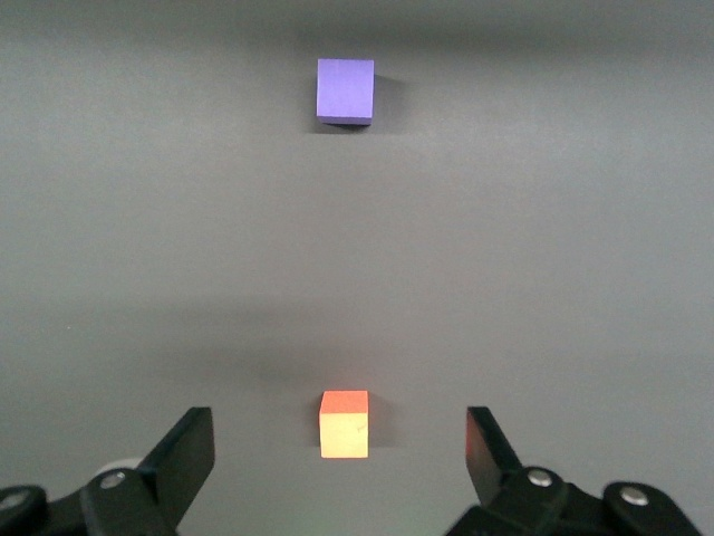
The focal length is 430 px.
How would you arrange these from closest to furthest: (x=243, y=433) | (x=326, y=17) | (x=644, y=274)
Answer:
(x=326, y=17), (x=644, y=274), (x=243, y=433)

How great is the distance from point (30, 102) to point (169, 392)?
41.3 centimetres

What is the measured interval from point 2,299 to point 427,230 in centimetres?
58.1

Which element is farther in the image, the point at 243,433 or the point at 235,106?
the point at 243,433

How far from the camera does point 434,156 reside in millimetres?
540

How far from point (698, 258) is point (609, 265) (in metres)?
0.116

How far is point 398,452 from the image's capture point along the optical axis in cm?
61.7

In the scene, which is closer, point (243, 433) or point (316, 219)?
point (316, 219)

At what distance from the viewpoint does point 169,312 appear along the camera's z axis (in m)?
0.582

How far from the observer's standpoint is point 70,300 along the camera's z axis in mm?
581

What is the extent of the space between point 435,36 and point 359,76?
123 millimetres

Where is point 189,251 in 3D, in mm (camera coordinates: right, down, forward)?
(-225, -23, 567)

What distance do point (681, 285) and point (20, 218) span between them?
0.875m

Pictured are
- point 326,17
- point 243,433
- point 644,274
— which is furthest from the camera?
point 243,433

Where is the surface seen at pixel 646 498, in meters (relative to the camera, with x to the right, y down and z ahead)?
(0.062, 0.050, 0.093)

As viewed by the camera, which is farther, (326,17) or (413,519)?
(413,519)

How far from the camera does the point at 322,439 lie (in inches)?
21.89

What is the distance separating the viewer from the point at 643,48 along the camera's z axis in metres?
0.514

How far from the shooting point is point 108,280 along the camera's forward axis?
575 mm

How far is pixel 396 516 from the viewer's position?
0.636 m

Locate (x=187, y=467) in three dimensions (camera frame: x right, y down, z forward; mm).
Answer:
(-53, 61, 132)

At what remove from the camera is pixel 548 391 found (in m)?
0.596

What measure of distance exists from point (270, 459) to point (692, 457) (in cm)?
60.4
